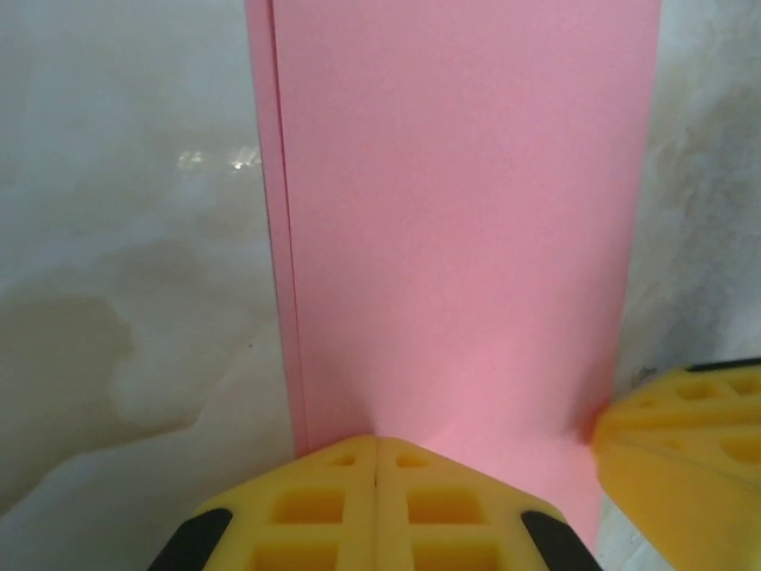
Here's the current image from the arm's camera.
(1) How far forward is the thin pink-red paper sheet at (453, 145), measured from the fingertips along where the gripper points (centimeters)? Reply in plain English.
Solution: Measured along the approach axis, the fingertips are short of the thin pink-red paper sheet at (453, 145) by 1.9 centimeters.
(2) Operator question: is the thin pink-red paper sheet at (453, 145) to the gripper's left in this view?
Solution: No
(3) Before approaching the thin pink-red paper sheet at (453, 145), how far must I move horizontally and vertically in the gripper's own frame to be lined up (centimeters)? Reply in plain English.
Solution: The in-plane displacement from the gripper axis to the thin pink-red paper sheet at (453, 145) amounts to 1.4 centimeters right and 5.8 centimeters up.
